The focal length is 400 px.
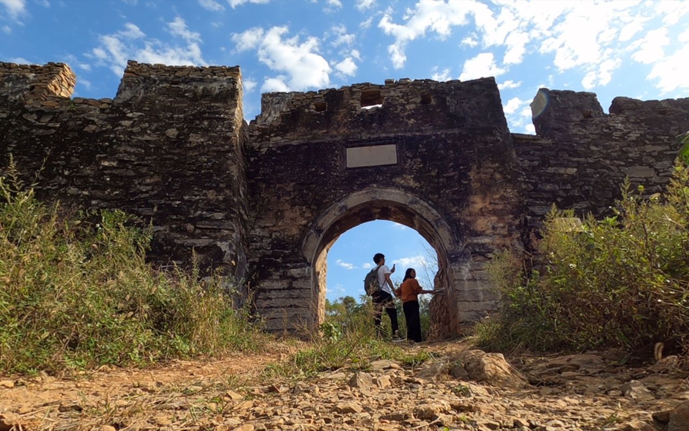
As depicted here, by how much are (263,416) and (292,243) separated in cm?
448

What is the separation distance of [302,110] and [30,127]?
4.18 metres

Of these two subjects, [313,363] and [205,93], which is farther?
[205,93]

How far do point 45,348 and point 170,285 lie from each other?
1792 mm

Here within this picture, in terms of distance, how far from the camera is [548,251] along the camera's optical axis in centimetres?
432

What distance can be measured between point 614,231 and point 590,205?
415cm

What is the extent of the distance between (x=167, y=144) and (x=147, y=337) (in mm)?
3810

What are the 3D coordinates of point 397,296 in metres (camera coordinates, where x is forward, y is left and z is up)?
(6.30, -0.83, -1.26)

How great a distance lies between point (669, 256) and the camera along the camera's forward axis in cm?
237

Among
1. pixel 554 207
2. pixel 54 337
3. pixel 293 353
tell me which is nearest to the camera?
pixel 54 337

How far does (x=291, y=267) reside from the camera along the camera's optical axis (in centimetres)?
601

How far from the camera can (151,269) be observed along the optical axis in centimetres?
493

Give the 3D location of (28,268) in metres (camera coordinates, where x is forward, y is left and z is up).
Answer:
(2.91, 2.28, -0.38)

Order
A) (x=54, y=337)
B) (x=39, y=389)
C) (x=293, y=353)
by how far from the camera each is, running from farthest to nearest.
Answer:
(x=293, y=353) → (x=54, y=337) → (x=39, y=389)

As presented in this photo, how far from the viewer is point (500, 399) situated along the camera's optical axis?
1.94 m

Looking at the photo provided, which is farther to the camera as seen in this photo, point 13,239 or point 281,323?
point 281,323

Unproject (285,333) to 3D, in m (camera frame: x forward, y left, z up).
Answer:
(4.64, 0.69, -1.36)

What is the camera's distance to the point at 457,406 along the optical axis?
1.76 metres

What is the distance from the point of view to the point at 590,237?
2848 millimetres

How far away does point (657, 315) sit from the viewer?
239 cm

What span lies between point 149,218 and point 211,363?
10.3 feet

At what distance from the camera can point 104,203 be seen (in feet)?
18.8

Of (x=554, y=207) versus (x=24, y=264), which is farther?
(x=554, y=207)
